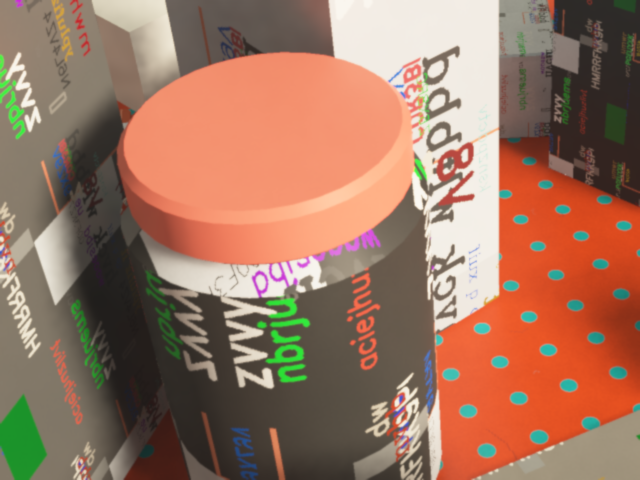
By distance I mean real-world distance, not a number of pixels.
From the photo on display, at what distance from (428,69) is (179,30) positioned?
93mm

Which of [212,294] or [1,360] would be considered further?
[1,360]

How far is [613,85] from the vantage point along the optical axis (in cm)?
39.6

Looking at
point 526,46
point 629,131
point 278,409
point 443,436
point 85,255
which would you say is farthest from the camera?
point 526,46

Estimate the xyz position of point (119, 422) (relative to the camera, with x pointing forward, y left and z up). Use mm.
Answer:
(334, 59, -53)

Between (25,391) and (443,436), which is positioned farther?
(443,436)

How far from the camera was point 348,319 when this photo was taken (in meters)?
0.257

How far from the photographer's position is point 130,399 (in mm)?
338

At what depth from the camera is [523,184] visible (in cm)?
43.5

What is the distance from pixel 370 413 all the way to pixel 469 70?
0.105 meters

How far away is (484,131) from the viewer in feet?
1.117

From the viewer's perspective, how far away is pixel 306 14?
0.960 ft

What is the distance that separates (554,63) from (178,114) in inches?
7.32

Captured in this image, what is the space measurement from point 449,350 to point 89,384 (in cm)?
12.0

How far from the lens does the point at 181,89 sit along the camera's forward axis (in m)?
0.279

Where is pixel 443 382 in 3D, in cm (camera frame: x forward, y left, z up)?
(36.0, -3.9, -4.5)

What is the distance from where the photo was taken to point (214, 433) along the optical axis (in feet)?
0.932

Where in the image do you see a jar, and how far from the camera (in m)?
(286, 270), 0.248 m
